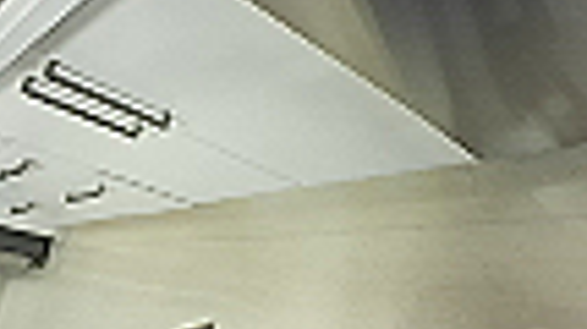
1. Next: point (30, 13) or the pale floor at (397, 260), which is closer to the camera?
Point (30, 13).
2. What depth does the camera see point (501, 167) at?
~1030 millimetres.
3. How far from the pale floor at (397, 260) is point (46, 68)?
~814 millimetres.
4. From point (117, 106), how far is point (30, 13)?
~287 millimetres.
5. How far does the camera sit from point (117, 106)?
~920 millimetres.
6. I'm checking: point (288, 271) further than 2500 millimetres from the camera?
No.
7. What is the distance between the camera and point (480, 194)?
~1047 millimetres.
